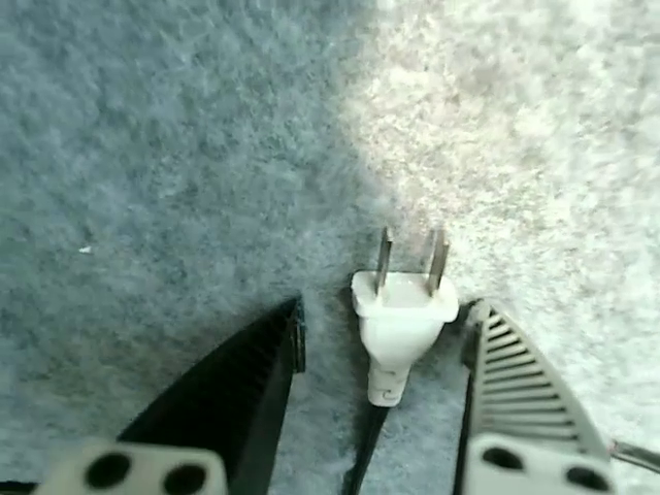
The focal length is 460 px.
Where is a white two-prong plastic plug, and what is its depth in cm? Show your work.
Position in the image: (404, 310)
Edge pixels: (358, 322), (459, 306)
Size in the image = sqrt((459 - 358)^2 + (322 - 306)^2) = 102 px
Actual size: about 2.3 cm
Depth = focal length * actual size / size in the image = 460 * 2.3 / 102 = 10.4 cm
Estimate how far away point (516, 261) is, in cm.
10.6
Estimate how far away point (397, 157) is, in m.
0.096
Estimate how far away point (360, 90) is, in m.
0.090
